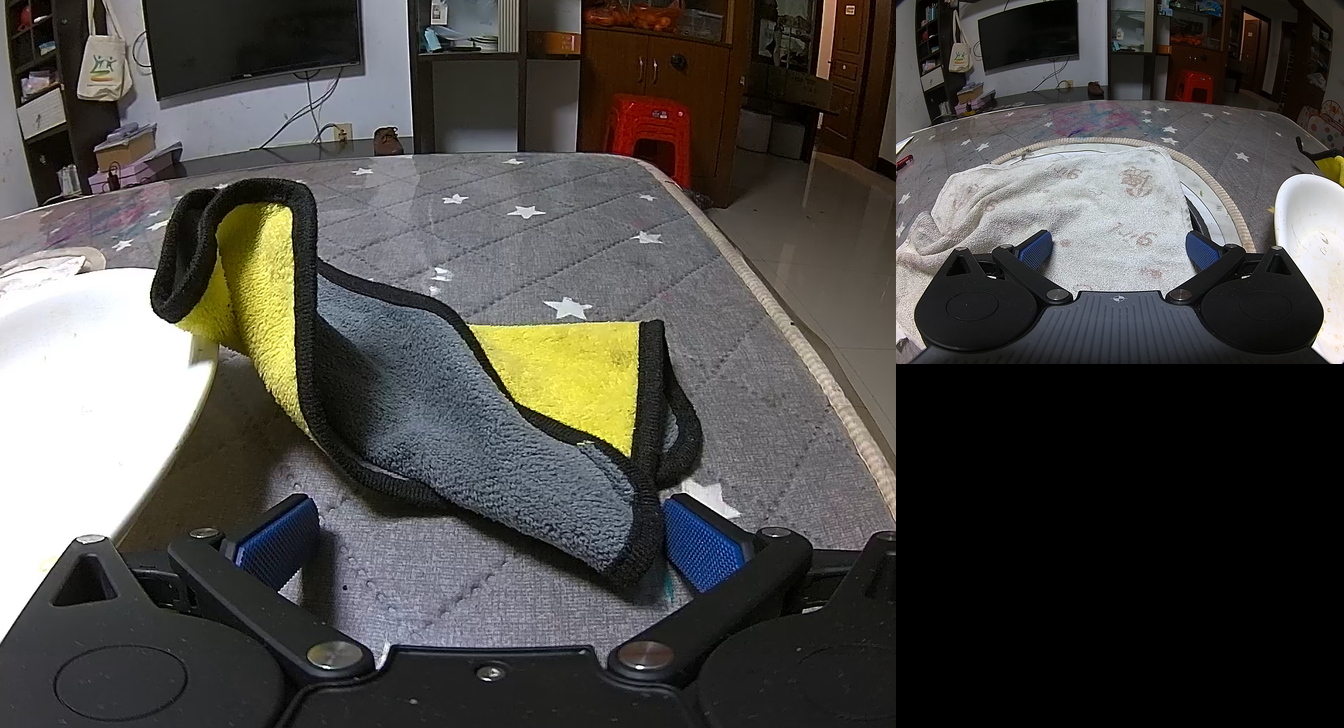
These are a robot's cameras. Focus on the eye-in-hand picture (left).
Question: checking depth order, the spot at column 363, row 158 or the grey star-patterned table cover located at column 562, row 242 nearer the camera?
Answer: grey star-patterned table cover located at column 562, row 242

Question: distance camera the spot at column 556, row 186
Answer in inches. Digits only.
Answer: 16.7

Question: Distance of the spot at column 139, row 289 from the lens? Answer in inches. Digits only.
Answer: 8.9

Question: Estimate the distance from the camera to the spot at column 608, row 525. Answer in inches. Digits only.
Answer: 5.0

